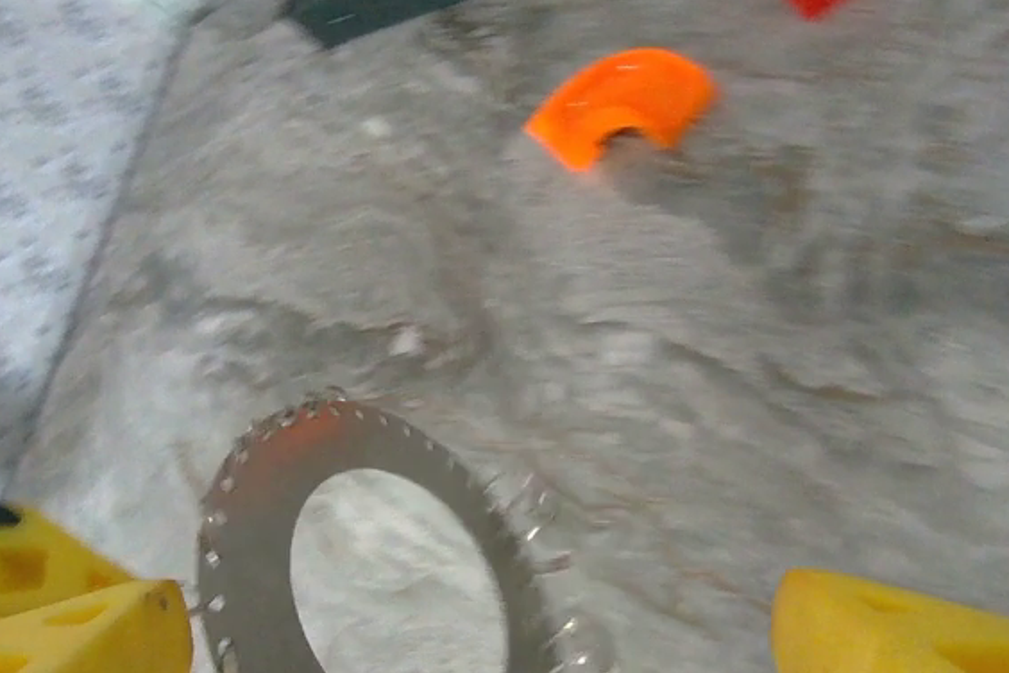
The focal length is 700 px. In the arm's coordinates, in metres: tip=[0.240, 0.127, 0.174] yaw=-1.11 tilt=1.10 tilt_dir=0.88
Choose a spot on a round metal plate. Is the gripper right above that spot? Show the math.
Round metal plate: pixel (242, 598)
Where the gripper would land: (826, 669)
Gap right in the image ≈ -0.095 m
Gap up in the image ≈ 0.015 m
Image right, in the arm's axes = (cos(yaw), sin(yaw)) = (cos(-1.11), sin(-1.11)) = (0.445, -0.896)
Image up, in the arm's axes = (-sin(yaw), cos(yaw)) = (0.896, 0.445)
Move = gap right × image right + gap up × image up = -0.095 × (0.445, -0.896) + 0.015 × (0.896, 0.445) = (-0.029, 0.092) m
Target = tip + move = (0.240, 0.127) + (-0.029, 0.092) = (0.211, 0.219) m
Distance to move = √((-0.029)² + 0.092²) = 0.096 m
Lined up (within 0.02 m)? 0.096 ≥ 0.02, so no
